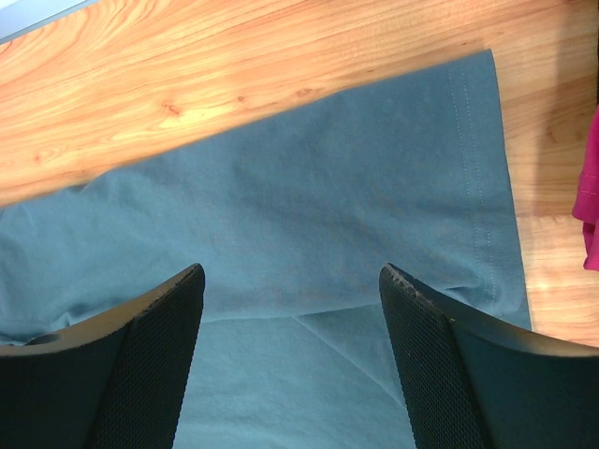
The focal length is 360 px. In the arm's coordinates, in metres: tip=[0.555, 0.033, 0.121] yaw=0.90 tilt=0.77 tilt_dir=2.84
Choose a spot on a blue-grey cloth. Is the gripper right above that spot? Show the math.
Blue-grey cloth: at (292, 205)
Spot straight below the gripper: (339, 233)
Gap right in the image ≈ -0.031 m
Gap up in the image ≈ 0.017 m
Image right, in the arm's axes = (cos(yaw), sin(yaw)) = (cos(0.90), sin(0.90)) = (0.622, 0.783)
Image up, in the arm's axes = (-sin(yaw), cos(yaw)) = (-0.783, 0.622)
Move = gap right × image right + gap up × image up = -0.031 × (0.622, 0.783) + 0.017 × (-0.783, 0.622) = (-0.033, -0.014) m
Goal = tip + move = (0.555, 0.033) + (-0.033, -0.014) = (0.522, 0.019) m
Length of the move = √((-0.033)² + (-0.014)²) = 0.036 m
Lined up (within 0.02 m)? 0.036 ≥ 0.02, so no
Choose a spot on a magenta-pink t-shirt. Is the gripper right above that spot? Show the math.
Magenta-pink t-shirt: at (585, 210)
Spot straight below the gripper: (339, 233)
Gap right in the image ≈ 0.116 m
Gap up in the image ≈ 0.024 m
Image right, in the arm's axes = (cos(yaw), sin(yaw)) = (cos(0.90), sin(0.90)) = (0.622, 0.783)
Image up, in the arm's axes = (-sin(yaw), cos(yaw)) = (-0.783, 0.622)
Move = gap right × image right + gap up × image up = 0.116 × (0.622, 0.783) + 0.024 × (-0.783, 0.622) = (0.053, 0.106) m
Goal = tip + move = (0.555, 0.033) + (0.053, 0.106) = (0.608, 0.139) m
Length of the move = √(0.053² + 0.106²) = 0.119 m
Lined up (within 0.02 m)? 0.119 ≥ 0.02, so no
